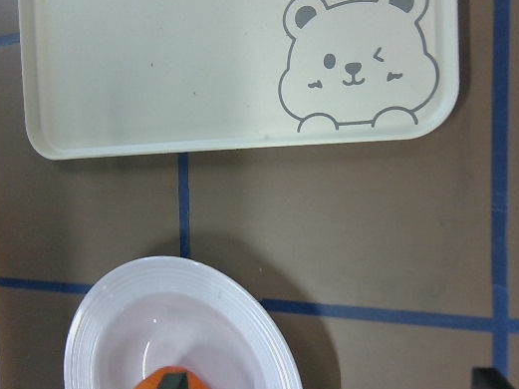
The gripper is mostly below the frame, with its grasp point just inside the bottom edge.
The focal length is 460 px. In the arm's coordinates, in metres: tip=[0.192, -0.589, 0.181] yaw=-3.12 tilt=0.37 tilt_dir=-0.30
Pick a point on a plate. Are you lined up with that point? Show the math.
Plate: at (161, 311)
Spot straight below the gripper: (399, 293)
Offset right in the image ≈ -0.190 m
Offset up in the image ≈ -0.021 m
Image right, in the arm's axes = (cos(yaw), sin(yaw)) = (cos(-3.12), sin(-3.12)) = (-1.000, -0.022)
Image up, in the arm's axes = (-sin(yaw), cos(yaw)) = (0.022, -1.000)
Move = offset right × image right + offset up × image up = -0.190 × (-1.000, -0.022) + (-0.021) × (0.022, -1.000) = (0.190, 0.025) m
Goal = tip + move = (0.192, -0.589) + (0.190, 0.025) = (0.382, -0.564) m
Length of the move = √(0.190² + 0.025²) = 0.192 m
Lined up (within 0.02 m)? 0.192 ≥ 0.02, so no
